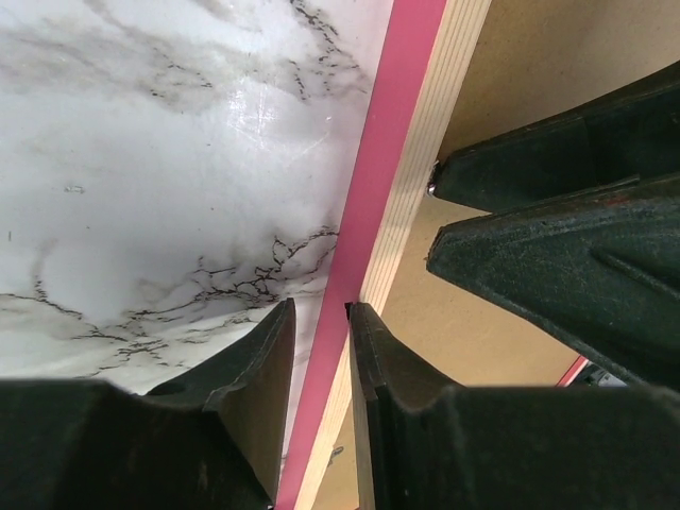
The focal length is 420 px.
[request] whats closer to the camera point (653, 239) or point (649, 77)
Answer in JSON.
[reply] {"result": "point (653, 239)"}
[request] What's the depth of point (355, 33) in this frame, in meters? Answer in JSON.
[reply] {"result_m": 0.109}
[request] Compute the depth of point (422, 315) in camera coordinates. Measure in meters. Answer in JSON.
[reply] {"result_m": 0.198}
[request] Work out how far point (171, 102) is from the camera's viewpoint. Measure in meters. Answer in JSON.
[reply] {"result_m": 0.097}
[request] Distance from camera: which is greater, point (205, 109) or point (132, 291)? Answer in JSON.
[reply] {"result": "point (132, 291)"}
